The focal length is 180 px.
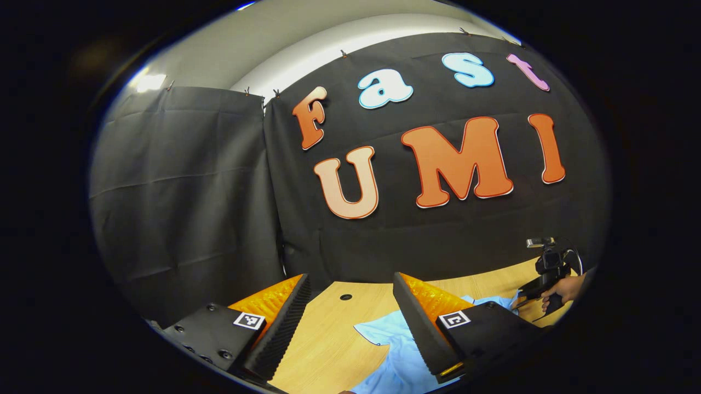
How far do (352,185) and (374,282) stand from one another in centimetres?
54.2

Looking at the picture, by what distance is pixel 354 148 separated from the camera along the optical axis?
0.687 metres

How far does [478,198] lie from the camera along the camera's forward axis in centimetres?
50.0

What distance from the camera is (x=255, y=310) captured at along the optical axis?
7.6 cm

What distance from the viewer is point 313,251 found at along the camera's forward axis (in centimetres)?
89.4

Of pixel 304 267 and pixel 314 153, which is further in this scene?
pixel 304 267

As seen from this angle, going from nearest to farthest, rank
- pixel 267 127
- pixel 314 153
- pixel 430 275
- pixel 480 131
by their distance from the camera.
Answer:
pixel 480 131 < pixel 430 275 < pixel 314 153 < pixel 267 127

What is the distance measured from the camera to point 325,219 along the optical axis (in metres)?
0.818

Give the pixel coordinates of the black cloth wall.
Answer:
(185, 202)

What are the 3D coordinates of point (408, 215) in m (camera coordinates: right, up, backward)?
(0.223, -0.063, -0.636)

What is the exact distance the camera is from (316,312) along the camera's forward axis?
0.573 metres

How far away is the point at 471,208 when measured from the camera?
0.521 meters

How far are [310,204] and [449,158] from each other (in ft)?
2.141

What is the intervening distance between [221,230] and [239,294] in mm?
409

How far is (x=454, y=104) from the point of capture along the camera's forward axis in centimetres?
46.2

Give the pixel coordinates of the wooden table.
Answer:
(333, 340)

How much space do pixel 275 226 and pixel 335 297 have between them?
566 mm

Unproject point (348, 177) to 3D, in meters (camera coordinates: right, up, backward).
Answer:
(-0.006, 0.112, -0.723)

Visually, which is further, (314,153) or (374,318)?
(314,153)
